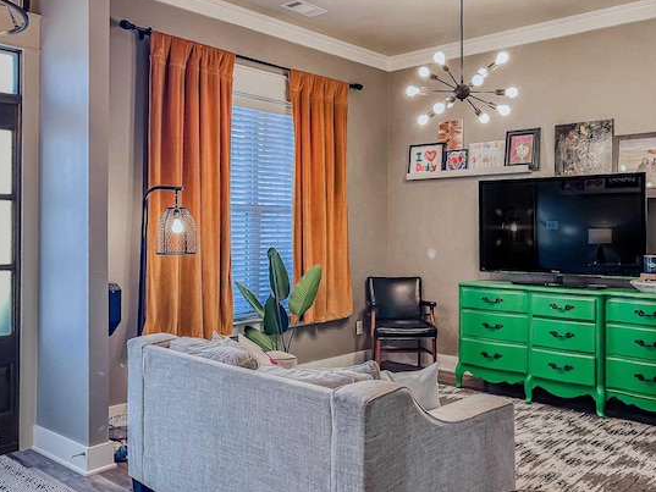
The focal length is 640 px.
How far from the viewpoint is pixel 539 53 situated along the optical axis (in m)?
5.17

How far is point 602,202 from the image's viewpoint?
4.66 metres

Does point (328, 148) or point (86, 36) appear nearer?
point (86, 36)

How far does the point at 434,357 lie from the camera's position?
5371 millimetres

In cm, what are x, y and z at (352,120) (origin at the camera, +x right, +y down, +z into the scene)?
(22, -113, 575)

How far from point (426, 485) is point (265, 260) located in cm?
307

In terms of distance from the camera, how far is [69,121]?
11.2 ft

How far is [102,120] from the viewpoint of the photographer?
3.32 meters

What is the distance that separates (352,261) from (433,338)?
1.02 meters

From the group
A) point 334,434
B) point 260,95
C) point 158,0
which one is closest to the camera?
point 334,434

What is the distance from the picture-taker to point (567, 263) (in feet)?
15.9

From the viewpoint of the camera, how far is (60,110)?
11.4 feet

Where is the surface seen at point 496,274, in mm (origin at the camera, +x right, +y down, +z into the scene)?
(1416, 236, 5444)

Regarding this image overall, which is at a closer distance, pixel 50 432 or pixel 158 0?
pixel 50 432

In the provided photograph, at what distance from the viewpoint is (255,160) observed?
4.96 meters

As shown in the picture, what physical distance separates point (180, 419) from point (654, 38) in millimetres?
4151

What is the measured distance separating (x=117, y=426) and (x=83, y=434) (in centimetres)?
66

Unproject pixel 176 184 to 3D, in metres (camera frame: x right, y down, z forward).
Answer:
(-1.01, -0.41, 4.25)

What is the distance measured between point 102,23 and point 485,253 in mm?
3368

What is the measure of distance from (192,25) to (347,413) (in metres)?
3.34

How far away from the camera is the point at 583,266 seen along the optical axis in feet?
15.7

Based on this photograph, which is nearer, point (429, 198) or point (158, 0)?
point (158, 0)

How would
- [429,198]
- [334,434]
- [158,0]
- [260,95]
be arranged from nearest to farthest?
1. [334,434]
2. [158,0]
3. [260,95]
4. [429,198]
